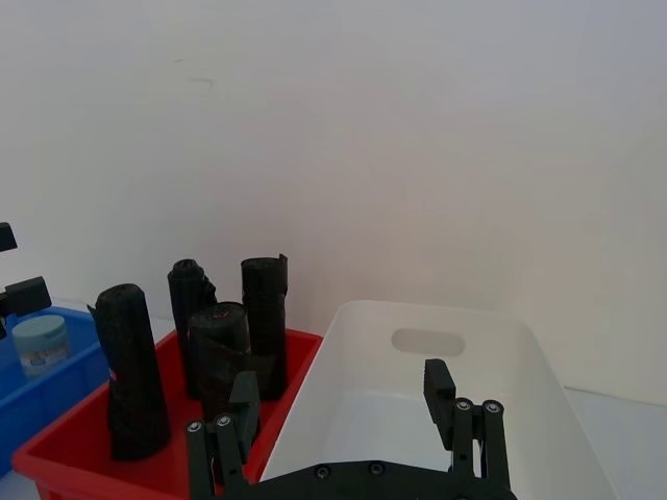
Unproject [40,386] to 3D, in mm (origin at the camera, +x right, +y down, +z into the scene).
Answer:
(-274, 129, 383)

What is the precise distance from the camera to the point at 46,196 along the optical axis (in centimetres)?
63.5

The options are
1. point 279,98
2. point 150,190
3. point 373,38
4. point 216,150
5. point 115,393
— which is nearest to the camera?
point 115,393

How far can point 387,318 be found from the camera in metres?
0.457

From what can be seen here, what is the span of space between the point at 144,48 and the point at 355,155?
0.985ft

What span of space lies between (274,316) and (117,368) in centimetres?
15.2

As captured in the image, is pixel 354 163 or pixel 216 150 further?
pixel 216 150

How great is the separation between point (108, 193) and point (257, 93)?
28.3 centimetres

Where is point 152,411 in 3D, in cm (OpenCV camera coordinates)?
(-16.5, 15.0, 37.7)

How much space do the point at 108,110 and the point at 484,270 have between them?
20.92 inches

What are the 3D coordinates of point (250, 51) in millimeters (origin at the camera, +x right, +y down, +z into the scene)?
(-93, -231, 473)

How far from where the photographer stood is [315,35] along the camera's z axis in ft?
1.465

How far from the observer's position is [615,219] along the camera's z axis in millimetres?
421

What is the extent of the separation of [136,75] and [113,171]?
141 mm

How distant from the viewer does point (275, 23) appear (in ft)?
1.489

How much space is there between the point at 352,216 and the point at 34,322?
0.384 metres

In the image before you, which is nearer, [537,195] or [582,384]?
[537,195]

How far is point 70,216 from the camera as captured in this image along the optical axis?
0.635 metres

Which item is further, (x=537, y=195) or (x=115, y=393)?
(x=537, y=195)

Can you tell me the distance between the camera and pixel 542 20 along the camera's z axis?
1.249 ft

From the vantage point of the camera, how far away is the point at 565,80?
392mm

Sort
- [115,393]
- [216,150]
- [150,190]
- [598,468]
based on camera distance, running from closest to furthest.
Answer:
[598,468] → [115,393] → [216,150] → [150,190]

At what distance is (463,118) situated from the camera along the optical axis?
0.432m
